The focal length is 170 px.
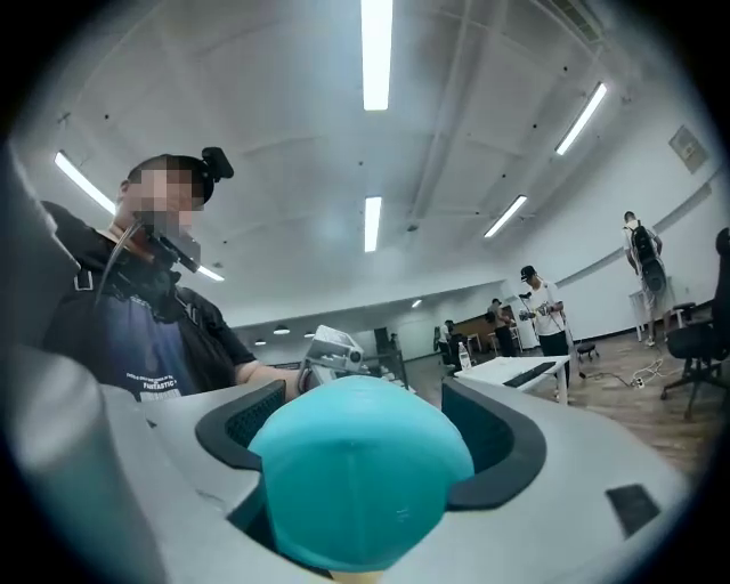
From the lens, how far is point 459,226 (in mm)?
3748

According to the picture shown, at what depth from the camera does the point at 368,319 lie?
5.006 m

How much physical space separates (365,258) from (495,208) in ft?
11.238

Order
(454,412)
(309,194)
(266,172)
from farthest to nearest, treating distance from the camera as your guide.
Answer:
(309,194), (266,172), (454,412)

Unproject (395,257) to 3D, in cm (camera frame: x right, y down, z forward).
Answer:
(79.7, -86.9, 423.3)

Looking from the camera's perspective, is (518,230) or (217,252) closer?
(217,252)

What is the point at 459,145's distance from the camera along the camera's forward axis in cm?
198.0

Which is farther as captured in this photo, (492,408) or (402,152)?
(402,152)

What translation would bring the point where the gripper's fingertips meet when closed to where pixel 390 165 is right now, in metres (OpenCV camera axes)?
(0.439, -2.054, 2.257)

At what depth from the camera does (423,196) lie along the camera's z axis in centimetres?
294.3

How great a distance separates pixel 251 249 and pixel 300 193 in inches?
70.85

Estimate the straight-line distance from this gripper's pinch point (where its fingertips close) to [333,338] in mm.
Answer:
172

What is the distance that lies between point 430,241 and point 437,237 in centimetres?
19.4

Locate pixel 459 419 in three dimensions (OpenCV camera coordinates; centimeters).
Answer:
(5.3, 7.1, 7.5)

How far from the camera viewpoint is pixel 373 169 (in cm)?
239.0

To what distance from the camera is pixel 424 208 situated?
126.09 inches

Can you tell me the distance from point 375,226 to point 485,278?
387.5 cm

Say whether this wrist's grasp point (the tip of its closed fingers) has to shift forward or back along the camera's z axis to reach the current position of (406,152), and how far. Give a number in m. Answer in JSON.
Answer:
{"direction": "forward", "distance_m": 2.048}

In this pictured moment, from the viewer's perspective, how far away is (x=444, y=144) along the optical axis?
1.984 meters

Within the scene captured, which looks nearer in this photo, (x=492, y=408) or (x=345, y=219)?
(x=492, y=408)

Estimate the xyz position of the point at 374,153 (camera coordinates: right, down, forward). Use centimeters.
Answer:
(16.6, -204.6, 214.0)

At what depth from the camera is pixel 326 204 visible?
286.8cm

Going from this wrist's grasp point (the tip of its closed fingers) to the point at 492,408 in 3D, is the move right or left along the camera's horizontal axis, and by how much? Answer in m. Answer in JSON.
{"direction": "right", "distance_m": 0.060}

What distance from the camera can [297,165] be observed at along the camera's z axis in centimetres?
210.8

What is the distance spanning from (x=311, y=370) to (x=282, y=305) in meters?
4.129

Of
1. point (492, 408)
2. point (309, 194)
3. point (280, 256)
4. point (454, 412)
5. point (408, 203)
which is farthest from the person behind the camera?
point (280, 256)

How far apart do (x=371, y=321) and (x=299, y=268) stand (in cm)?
249.5
